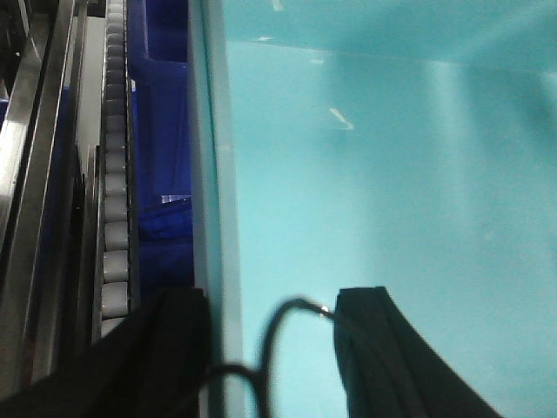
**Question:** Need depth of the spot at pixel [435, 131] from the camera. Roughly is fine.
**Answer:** About 25 cm.

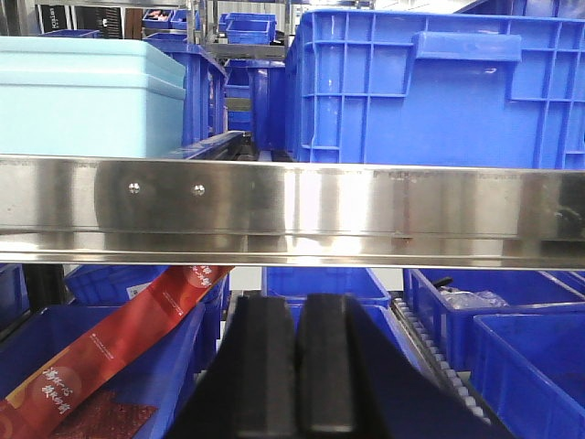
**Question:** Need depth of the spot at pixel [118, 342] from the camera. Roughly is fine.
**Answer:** About 83 cm.

